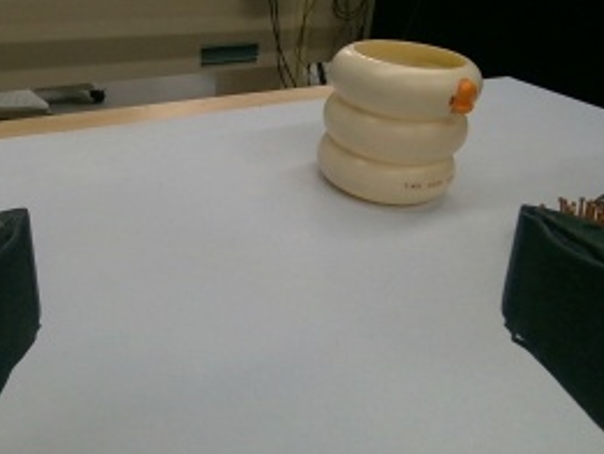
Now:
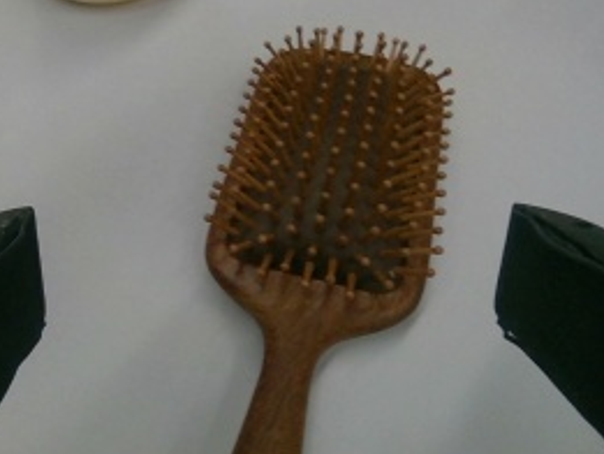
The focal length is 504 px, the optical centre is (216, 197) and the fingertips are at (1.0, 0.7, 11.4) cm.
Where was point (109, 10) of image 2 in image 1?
[376, 207]
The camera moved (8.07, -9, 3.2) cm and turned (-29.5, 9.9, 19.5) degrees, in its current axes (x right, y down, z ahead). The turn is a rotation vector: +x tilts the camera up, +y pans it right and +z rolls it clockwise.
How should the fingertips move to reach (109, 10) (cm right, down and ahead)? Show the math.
In image 1: (376, 207)
Lens distortion: small
Without the rotation = (376, 207) rotated by (29.5, -9.9, -19.5) degrees = (247, -114)
Shift in x = 247 - 109 = 138 px
Pixels from centre = 247 - 216 = 31 px
Depth = (focal length · move right - pixels from centre · move ahead) / shift = (504 · 8.07 - 31 · 3.2) / 138 = (4067.28 - 99.2) / 138 = 3968.08 / 138 = 28.8 cm
Right of the camera = (x - centre x) · depth / focal length = (109 - 216) · 28.8 / 504 = -6.1 cm
Down from the camera = (y - centre y) · depth / focal length = (10 - 197) · 28.8 / 504 = -10.7 cm
Offset = (right, down, depth) - fingertips = (-6.1, -10.7, 28.8) - (1.0, 0.7, 11.4) = (-7.1, -11.4, 17.4) cm
Between the fingers? no
